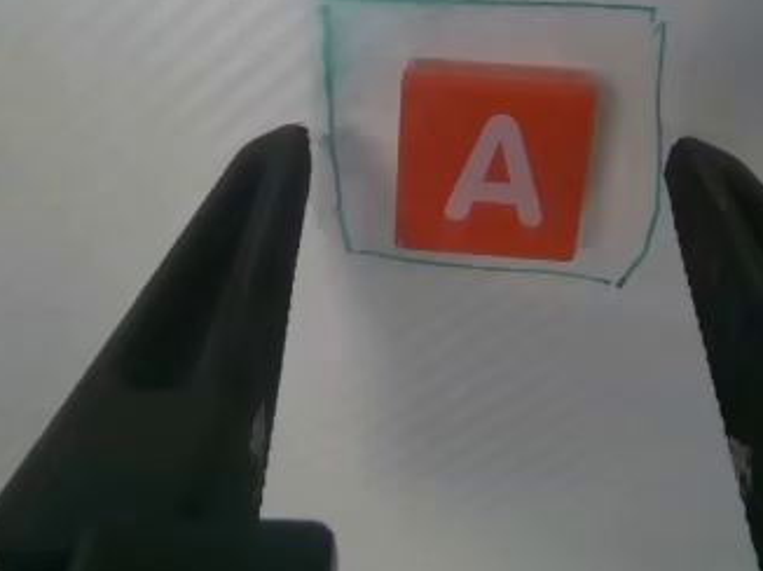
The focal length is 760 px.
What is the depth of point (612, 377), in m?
0.148
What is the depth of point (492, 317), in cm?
14.5
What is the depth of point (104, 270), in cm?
14.8
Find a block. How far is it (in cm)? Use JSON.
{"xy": [495, 115], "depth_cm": 11.7}
